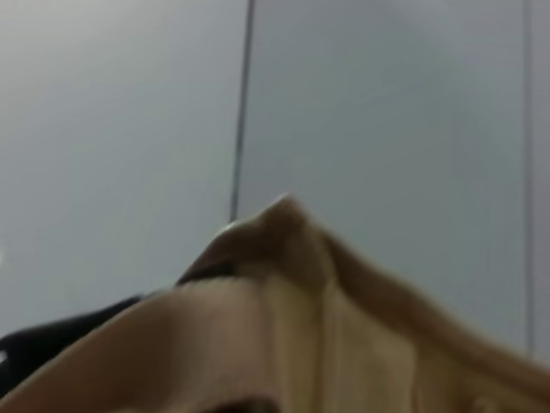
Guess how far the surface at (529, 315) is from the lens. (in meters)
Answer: around 0.665 m
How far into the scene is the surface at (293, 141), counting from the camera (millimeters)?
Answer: around 932 mm
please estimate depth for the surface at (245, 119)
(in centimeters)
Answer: around 100.6 cm
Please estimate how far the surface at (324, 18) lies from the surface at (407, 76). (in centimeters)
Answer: around 15.6 cm
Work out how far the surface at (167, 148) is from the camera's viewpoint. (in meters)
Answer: around 0.974 m
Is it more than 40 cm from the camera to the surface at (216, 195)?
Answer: yes
